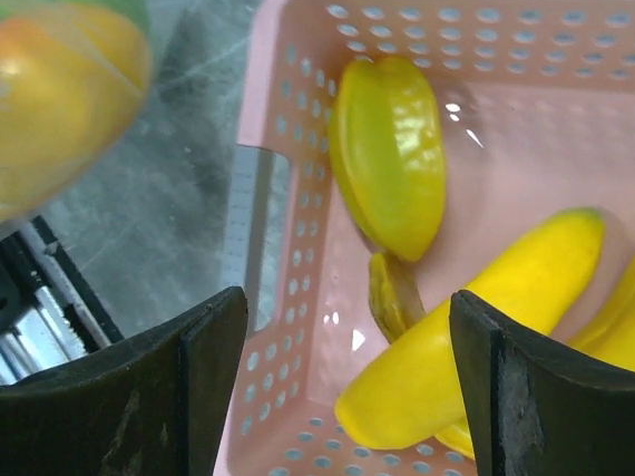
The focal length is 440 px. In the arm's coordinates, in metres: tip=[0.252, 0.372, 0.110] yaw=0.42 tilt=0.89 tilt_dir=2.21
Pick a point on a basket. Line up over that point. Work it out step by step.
Basket: at (573, 87)
Spot straight below the gripper: (386, 278)
Gap right in the image ≈ 0.085 m
Gap up in the image ≈ 0.094 m
Image right, in the arm's axes = (cos(yaw), sin(yaw)) = (cos(0.42), sin(0.42)) = (0.913, 0.408)
Image up, in the arm's axes = (-sin(yaw), cos(yaw)) = (-0.408, 0.913)
Move = gap right * image right + gap up * image up = 0.085 * (0.913, 0.408) + 0.094 * (-0.408, 0.913) = (0.039, 0.121) m
Goal = tip + move = (0.252, 0.372) + (0.039, 0.121) = (0.291, 0.493) m
Length of the move = sqrt(0.039^2 + 0.121^2) = 0.127 m
Lined up before moving (within 0.02 m)? 0.127 >= 0.02, so no
